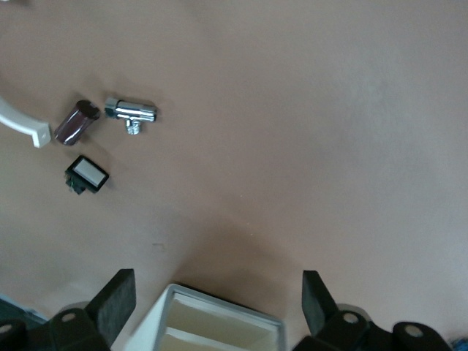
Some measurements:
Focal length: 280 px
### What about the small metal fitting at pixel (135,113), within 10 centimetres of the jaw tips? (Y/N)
N

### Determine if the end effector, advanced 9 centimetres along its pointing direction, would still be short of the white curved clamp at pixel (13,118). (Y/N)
Y

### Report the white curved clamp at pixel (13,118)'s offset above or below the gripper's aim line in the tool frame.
12.1 centimetres up

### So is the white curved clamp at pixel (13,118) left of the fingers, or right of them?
Left

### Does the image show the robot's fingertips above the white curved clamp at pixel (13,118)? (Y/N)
N

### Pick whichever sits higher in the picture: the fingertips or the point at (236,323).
The fingertips

